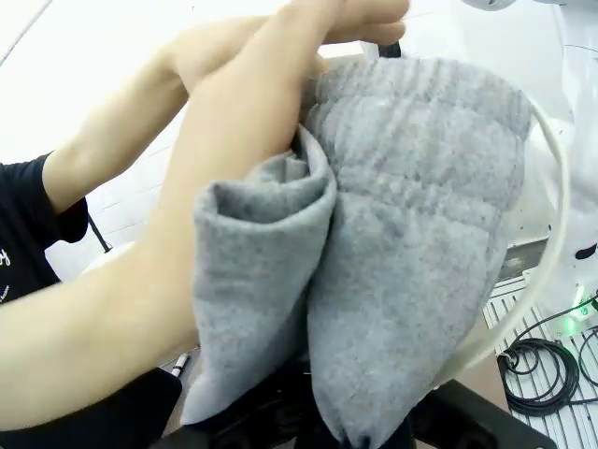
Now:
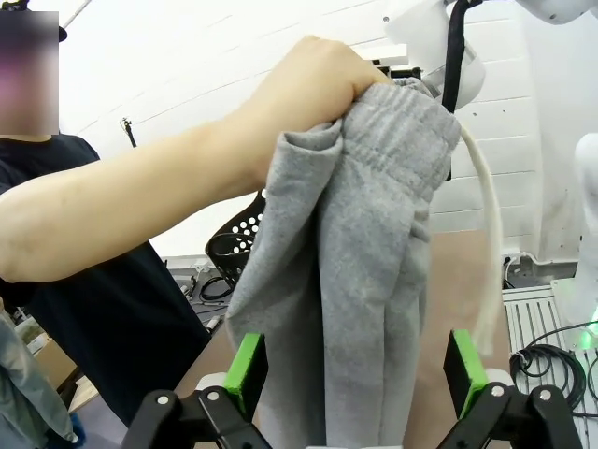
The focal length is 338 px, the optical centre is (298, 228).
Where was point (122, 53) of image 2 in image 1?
[54, 94]
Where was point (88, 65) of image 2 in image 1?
[21, 111]
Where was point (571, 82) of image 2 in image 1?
[511, 65]
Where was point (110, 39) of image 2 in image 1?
[40, 81]
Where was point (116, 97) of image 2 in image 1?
[52, 141]
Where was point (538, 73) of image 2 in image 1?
[476, 61]
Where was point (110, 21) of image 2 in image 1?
[39, 61]
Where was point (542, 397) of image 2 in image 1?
on the gripper
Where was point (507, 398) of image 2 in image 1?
on the gripper
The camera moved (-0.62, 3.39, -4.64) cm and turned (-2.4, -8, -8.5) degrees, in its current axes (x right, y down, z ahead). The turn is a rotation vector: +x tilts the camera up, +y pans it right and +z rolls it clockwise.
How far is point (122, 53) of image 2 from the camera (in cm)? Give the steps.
In image 1: (54, 94)
Lens distortion: too large to triangulate
Depth by eye ≈ 195.5 cm
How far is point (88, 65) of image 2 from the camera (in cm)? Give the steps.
In image 1: (21, 111)
Lens distortion: too large to triangulate
Depth by eye ≈ 207.6 cm
